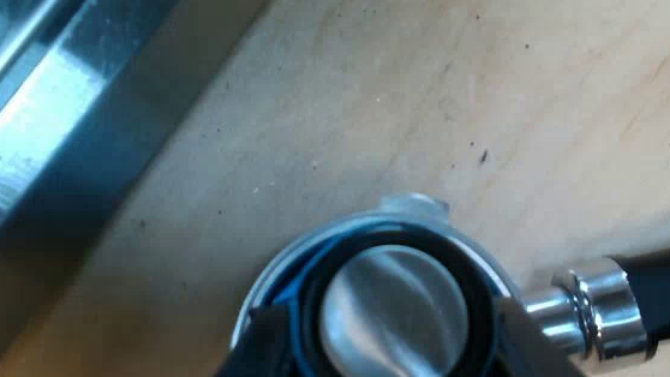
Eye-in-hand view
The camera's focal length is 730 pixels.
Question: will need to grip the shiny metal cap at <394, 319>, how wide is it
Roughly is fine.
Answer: Roughly 2 centimeters.

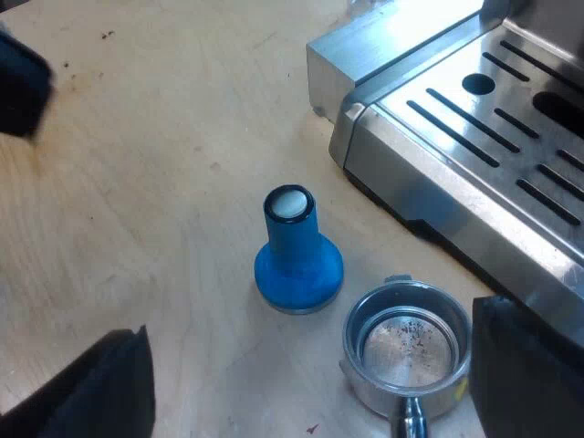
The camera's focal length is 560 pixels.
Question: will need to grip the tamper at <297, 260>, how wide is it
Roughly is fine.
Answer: Roughly 4 centimeters.

